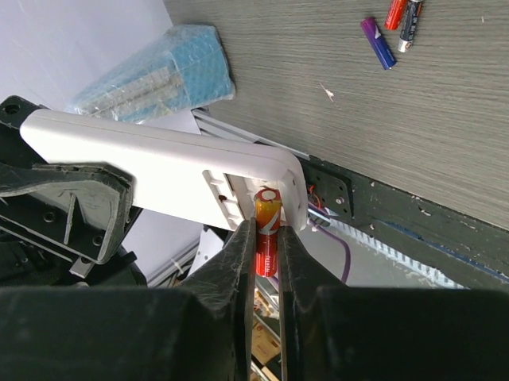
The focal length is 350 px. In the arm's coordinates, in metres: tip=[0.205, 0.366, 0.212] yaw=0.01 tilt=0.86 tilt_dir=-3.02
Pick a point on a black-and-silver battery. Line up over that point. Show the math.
Black-and-silver battery: pixel (412, 19)
Where the gripper would land: (497, 57)
Offset right in the picture ≈ -0.061 m
Offset up in the picture ≈ 0.004 m
Picture right, in the arm's axes = (cos(yaw), sin(yaw)) = (cos(0.01), sin(0.01)) = (1.000, 0.010)
Picture up, in the arm's axes = (-sin(yaw), cos(yaw)) = (-0.010, 1.000)
Move = offset right · picture right + offset up · picture up = -0.061 · (1.000, 0.010) + 0.004 · (-0.010, 1.000) = (-0.061, 0.003) m
Target = tip + move = (0.205, 0.366) + (-0.061, 0.003) = (0.144, 0.369) m
Length of the move = √((-0.061)² + 0.003²) = 0.061 m
Lined up already (within 0.02 m)? 0.061 ≥ 0.02, so no
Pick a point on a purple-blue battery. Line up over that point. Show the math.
Purple-blue battery: pixel (370, 27)
Where the gripper would land: (497, 57)
Offset right in the picture ≈ -0.093 m
Offset up in the picture ≈ -0.016 m (as if seen from straight overhead; perspective puts the point's pixel above the landing spot)
Picture right, in the arm's axes = (cos(yaw), sin(yaw)) = (cos(0.01), sin(0.01)) = (1.000, 0.010)
Picture up, in the arm's axes = (-sin(yaw), cos(yaw)) = (-0.010, 1.000)
Move = offset right · picture right + offset up · picture up = -0.093 · (1.000, 0.010) + (-0.016) · (-0.010, 1.000) = (-0.093, -0.017) m
Target = tip + move = (0.205, 0.366) + (-0.093, -0.017) = (0.112, 0.349) m
Length of the move = √((-0.093)² + (-0.017)²) = 0.095 m
Lined up already (within 0.02 m)? 0.095 ≥ 0.02, so no
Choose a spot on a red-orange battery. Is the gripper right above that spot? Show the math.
Red-orange battery: pixel (266, 198)
Where the gripper would land: (497, 57)
Offset right in the picture ≈ -0.001 m
Offset up in the picture ≈ 0.023 m (as if seen from straight overhead; perspective puts the point's pixel below the landing spot)
Picture right, in the arm's axes = (cos(yaw), sin(yaw)) = (cos(0.01), sin(0.01)) = (1.000, 0.010)
Picture up, in the arm's axes = (-sin(yaw), cos(yaw)) = (-0.010, 1.000)
Move = offset right · picture right + offset up · picture up = -0.001 · (1.000, 0.010) + 0.023 · (-0.010, 1.000) = (-0.001, 0.023) m
Target = tip + move = (0.205, 0.366) + (-0.001, 0.023) = (0.204, 0.389) m
Length of the move = √((-0.001)² + 0.023²) = 0.023 m
Lined up (within 0.02 m)? 0.023 ≥ 0.02, so no
